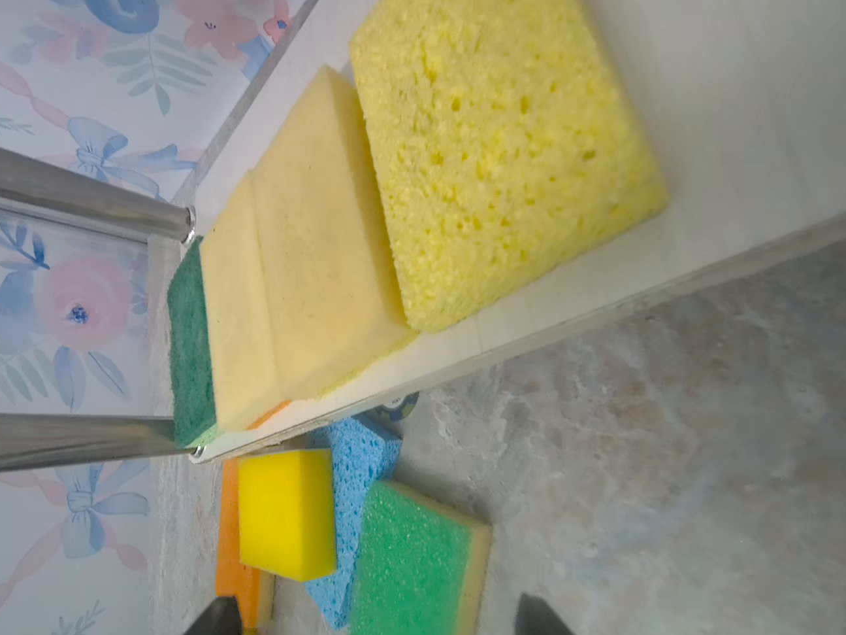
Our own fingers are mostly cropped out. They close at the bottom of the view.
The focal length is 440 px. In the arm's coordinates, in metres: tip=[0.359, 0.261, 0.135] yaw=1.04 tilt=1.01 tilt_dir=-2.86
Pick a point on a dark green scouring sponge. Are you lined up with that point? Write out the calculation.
Dark green scouring sponge: at (424, 546)
Where the gripper would land if it went straight down: (601, 538)
Gap right in the picture: about -0.075 m
Gap up in the picture: about -0.012 m
Picture right, in the arm's axes = (cos(yaw), sin(yaw)) = (cos(1.04), sin(1.04)) = (0.506, 0.862)
Picture up, in the arm's axes = (-sin(yaw), cos(yaw)) = (-0.862, 0.506)
Move = gap right * picture right + gap up * picture up = -0.075 * (0.506, 0.862) + (-0.012) * (-0.862, 0.506) = (-0.028, -0.071) m
New position = tip + move = (0.359, 0.261) + (-0.028, -0.071) = (0.331, 0.190) m
Length of the move = sqrt((-0.028)^2 + (-0.071)^2) = 0.076 m
Lined up (within 0.02 m)? 0.076 >= 0.02, so no
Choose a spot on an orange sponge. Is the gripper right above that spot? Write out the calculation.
Orange sponge: at (242, 581)
Where the gripper would land if it went straight down: (601, 538)
Gap right in the picture: about -0.272 m
Gap up in the picture: about -0.066 m
Picture right, in the arm's axes = (cos(yaw), sin(yaw)) = (cos(1.04), sin(1.04)) = (0.506, 0.862)
Picture up, in the arm's axes = (-sin(yaw), cos(yaw)) = (-0.862, 0.506)
Move = gap right * picture right + gap up * picture up = -0.272 * (0.506, 0.862) + (-0.066) * (-0.862, 0.506) = (-0.081, -0.268) m
New position = tip + move = (0.359, 0.261) + (-0.081, -0.268) = (0.278, -0.007) m
Length of the move = sqrt((-0.081)^2 + (-0.268)^2) = 0.280 m
Lined up (within 0.02 m)? 0.280 >= 0.02, so no
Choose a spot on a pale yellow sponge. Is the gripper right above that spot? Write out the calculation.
Pale yellow sponge: at (516, 167)
Where the gripper would land if it went straight down: (601, 538)
Gap right in the picture: about 0.019 m (measured parallel to the ground, though from here the point appears left of the landing spot)
Gap up in the picture: about 0.104 m
Picture right, in the arm's axes = (cos(yaw), sin(yaw)) = (cos(1.04), sin(1.04)) = (0.506, 0.862)
Picture up, in the arm's axes = (-sin(yaw), cos(yaw)) = (-0.862, 0.506)
Move = gap right * picture right + gap up * picture up = 0.019 * (0.506, 0.862) + 0.104 * (-0.862, 0.506) = (-0.080, 0.069) m
New position = tip + move = (0.359, 0.261) + (-0.080, 0.069) = (0.279, 0.330) m
Length of the move = sqrt((-0.080)^2 + 0.069^2) = 0.106 m
Lined up (within 0.02 m)? 0.106 >= 0.02, so no
